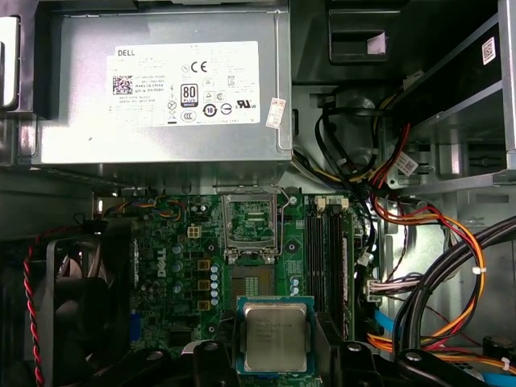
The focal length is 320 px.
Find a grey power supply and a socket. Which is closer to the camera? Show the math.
Grey power supply: pixel (162, 89), depth ≈ 16.1 cm
Socket: pixel (254, 282), depth ≈ 29.4 cm
Comparison: 16.1 < 29.4
Closer: grey power supply
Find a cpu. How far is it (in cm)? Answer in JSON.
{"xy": [276, 332], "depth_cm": 14.8}
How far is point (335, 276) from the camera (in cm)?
29.0
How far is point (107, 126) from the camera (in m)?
0.160
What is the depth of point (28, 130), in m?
0.158
